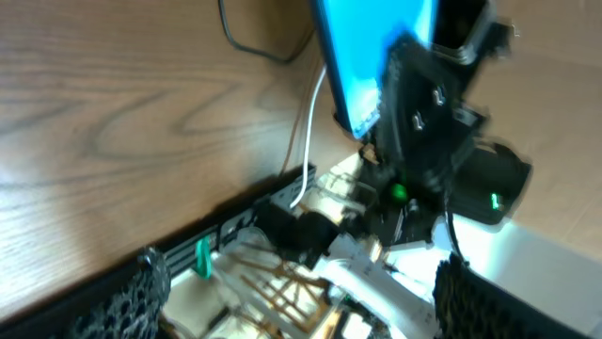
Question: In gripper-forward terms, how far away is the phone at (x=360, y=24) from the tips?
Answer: About 7.0 centimeters.

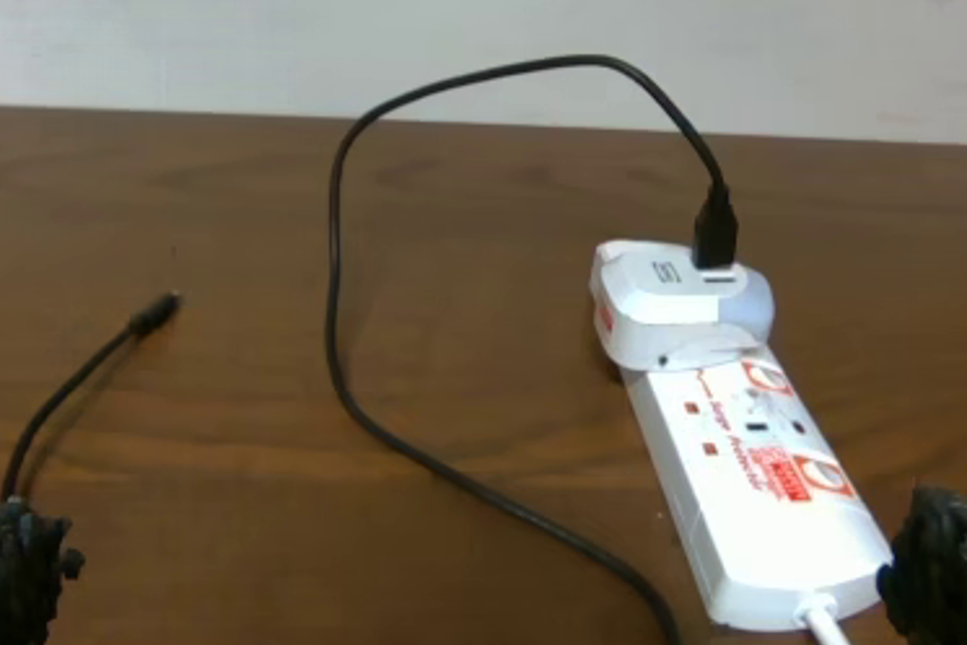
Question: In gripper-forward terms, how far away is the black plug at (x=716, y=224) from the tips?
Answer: About 24.6 centimeters.

